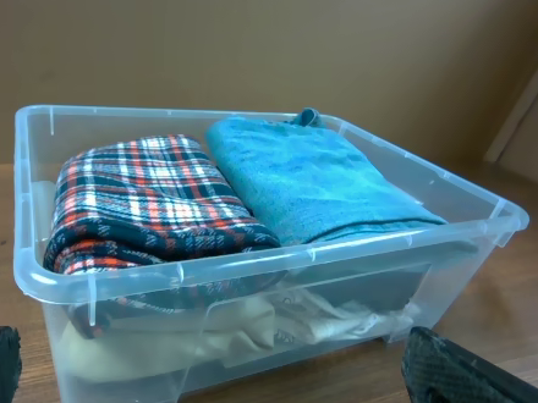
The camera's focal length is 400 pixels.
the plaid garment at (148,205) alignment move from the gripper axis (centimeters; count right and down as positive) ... [-4.3, 4.3]
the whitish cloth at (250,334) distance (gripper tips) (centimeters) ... 17.3
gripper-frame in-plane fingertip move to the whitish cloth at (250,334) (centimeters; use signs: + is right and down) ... [2.3, 11.7]
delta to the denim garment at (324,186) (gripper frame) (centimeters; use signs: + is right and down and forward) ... [9.5, 6.4, 24.7]
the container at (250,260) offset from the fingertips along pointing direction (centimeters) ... 10.5
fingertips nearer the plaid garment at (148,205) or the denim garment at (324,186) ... plaid garment
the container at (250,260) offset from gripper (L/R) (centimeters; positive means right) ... 1.9
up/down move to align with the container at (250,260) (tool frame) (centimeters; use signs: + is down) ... 4.6
